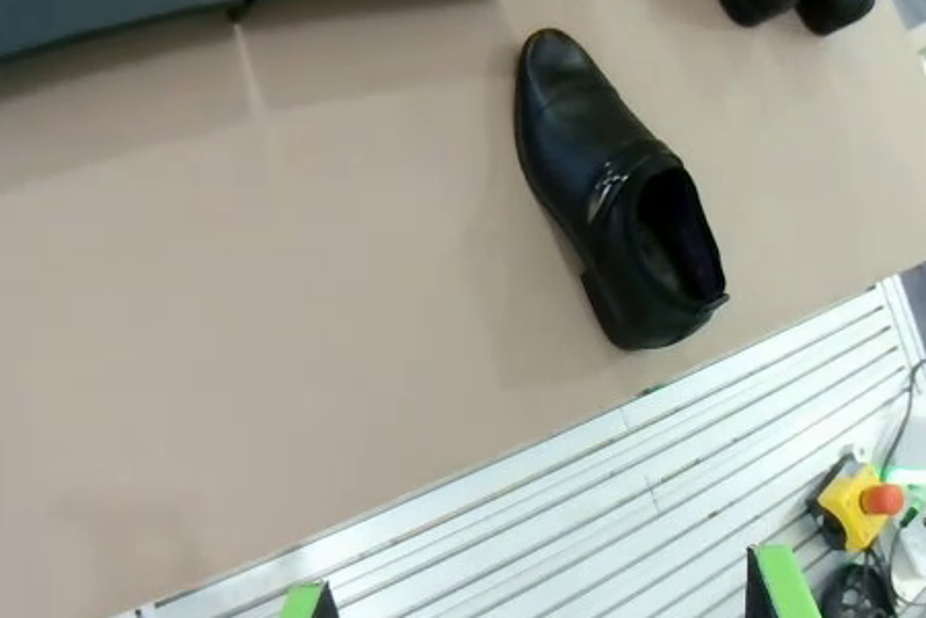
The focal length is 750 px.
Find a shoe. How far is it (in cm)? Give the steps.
Location: (608, 183)
Edges: (553, 214), (672, 153)
Apparent span = √((672 - 553)² + (214 - 153)²) = 134 px
Actual span ≈ 9.9 cm
Distance from the camera = focal length × actual span / apparent span = 750 × 9.9 / 134 = 55.4 cm
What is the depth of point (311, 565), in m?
0.585
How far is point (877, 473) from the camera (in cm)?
89.6
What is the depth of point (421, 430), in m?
0.502
